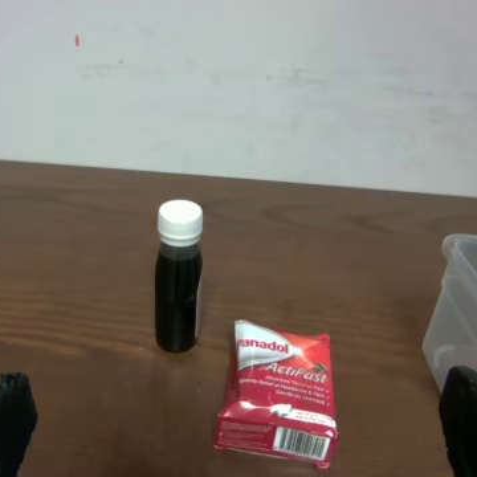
- gripper opening for the bottle at (180, 213): 3 centimetres.
